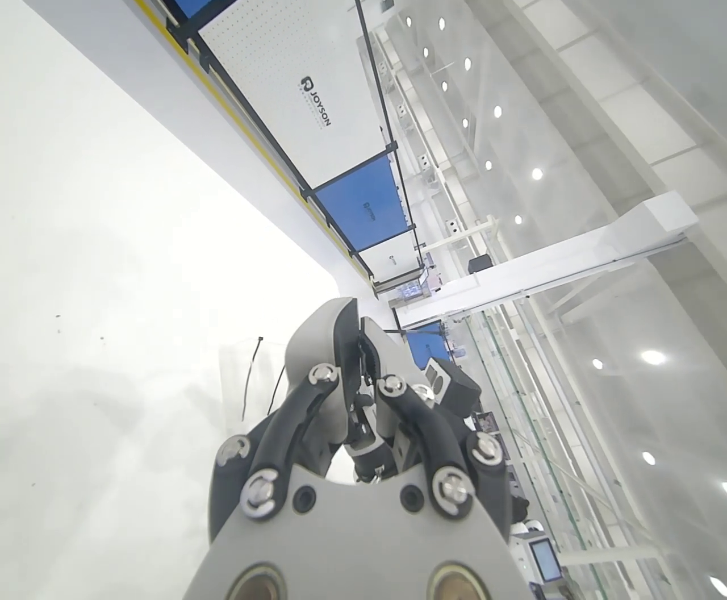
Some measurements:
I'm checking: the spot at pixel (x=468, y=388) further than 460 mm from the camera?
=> nope
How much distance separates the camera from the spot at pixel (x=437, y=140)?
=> 531.5 cm
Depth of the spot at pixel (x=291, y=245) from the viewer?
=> 57.8 cm
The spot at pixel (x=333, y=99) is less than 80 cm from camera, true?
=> nope
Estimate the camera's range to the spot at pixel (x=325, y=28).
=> 142.5 cm
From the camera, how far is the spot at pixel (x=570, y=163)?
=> 325.5 cm
